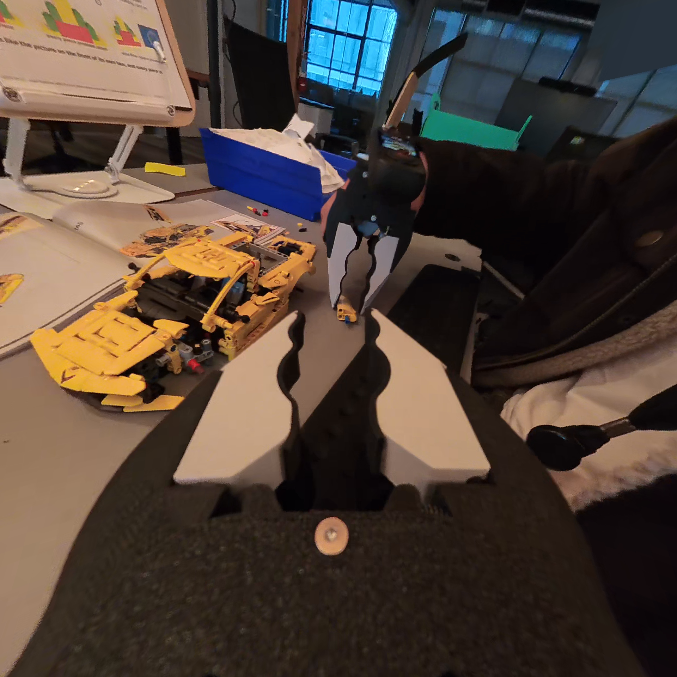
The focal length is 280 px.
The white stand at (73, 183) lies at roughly 462 mm from the camera.
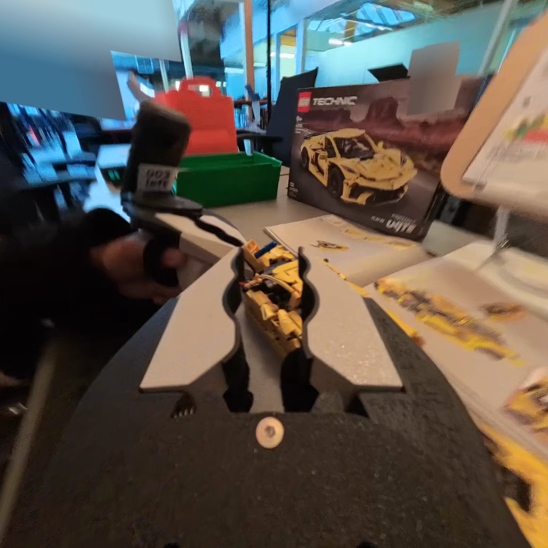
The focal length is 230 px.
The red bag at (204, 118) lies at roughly 980 mm from the camera.
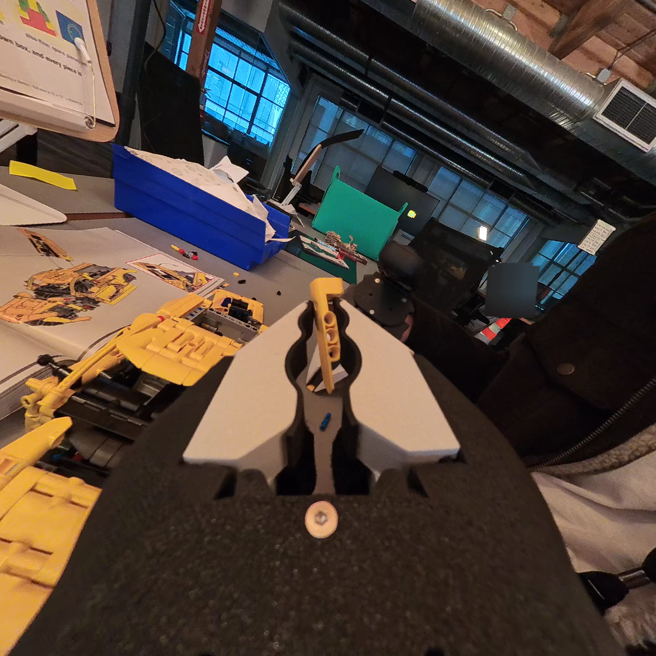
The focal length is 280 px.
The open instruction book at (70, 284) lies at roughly 275 mm from the camera.
